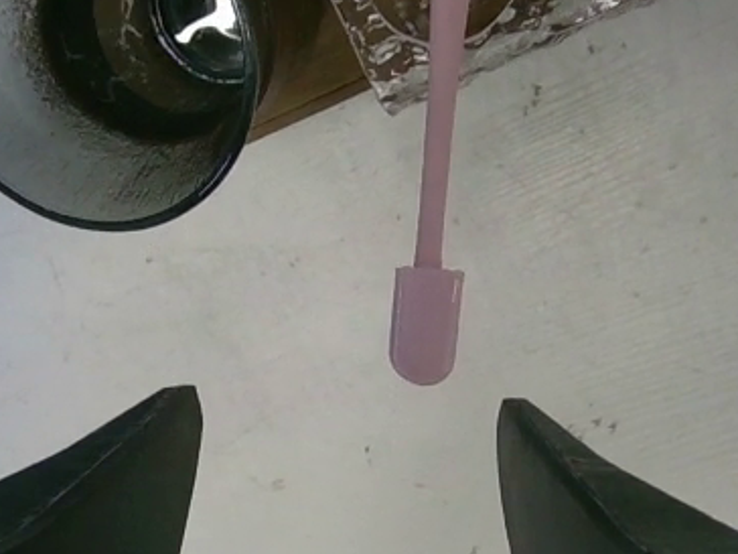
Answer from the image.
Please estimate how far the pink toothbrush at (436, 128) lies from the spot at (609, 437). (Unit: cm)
21.8 centimeters

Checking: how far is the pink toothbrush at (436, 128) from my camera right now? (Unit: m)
0.192 meters

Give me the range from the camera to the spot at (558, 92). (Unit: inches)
11.8 inches

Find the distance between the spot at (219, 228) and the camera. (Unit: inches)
13.5 inches

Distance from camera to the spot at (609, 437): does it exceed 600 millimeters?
no

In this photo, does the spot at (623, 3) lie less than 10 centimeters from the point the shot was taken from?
no

